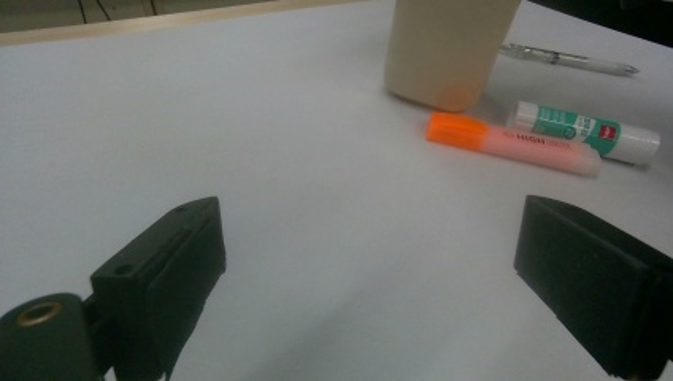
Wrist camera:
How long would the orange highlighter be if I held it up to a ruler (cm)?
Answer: Roughly 12.0 cm.
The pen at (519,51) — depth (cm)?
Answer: Roughly 38.3 cm.
